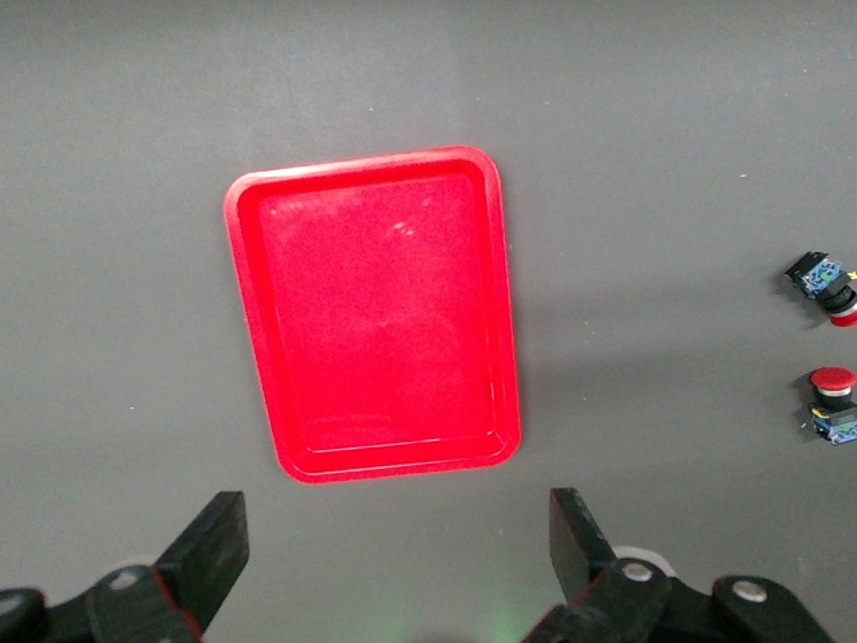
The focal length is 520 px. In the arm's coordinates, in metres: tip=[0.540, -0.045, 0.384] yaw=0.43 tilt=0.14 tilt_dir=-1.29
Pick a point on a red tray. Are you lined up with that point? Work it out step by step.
Red tray: at (370, 260)
Where the gripper would land: (430, 301)
Error right in the picture: about -0.061 m
Error up in the picture: about 0.044 m
Picture right, in the arm's axes = (cos(yaw), sin(yaw)) = (cos(0.43), sin(0.43)) = (0.909, 0.417)
Picture up, in the arm's axes = (-sin(yaw), cos(yaw)) = (-0.417, 0.909)
Move = error right * picture right + error up * picture up = -0.061 * (0.909, 0.417) + 0.044 * (-0.417, 0.909) = (-0.074, 0.015) m
New position = tip + move = (0.540, -0.045) + (-0.074, 0.015) = (0.466, -0.030) m
Length of the move = sqrt((-0.074)^2 + 0.015^2) = 0.076 m
Lined up (within 0.02 m)? 0.076 >= 0.02, so no
